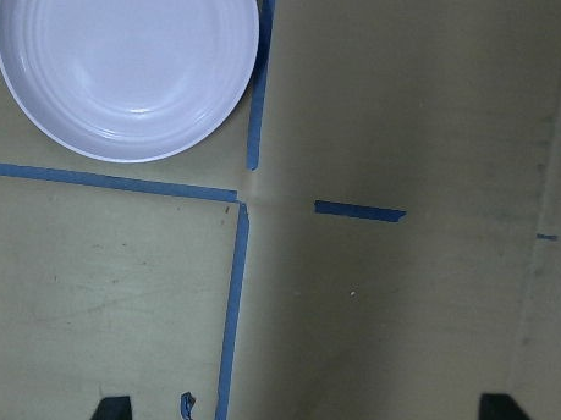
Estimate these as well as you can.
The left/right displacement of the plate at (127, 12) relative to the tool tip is 12 centimetres left.
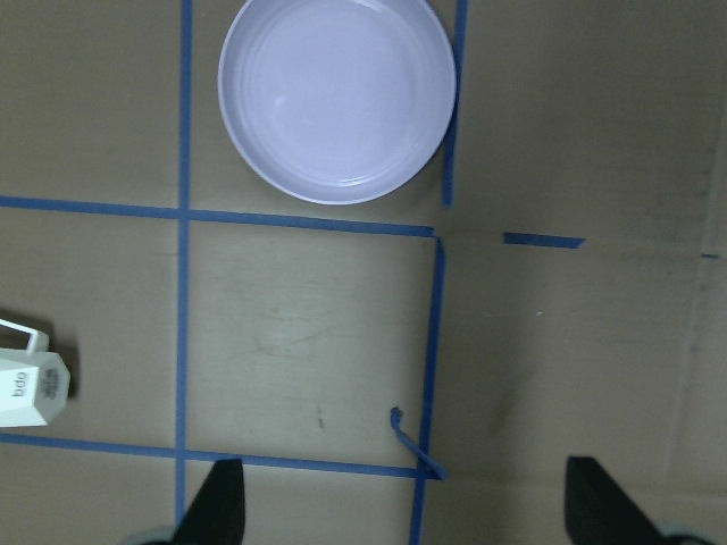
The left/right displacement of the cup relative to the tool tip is 30 centimetres left.
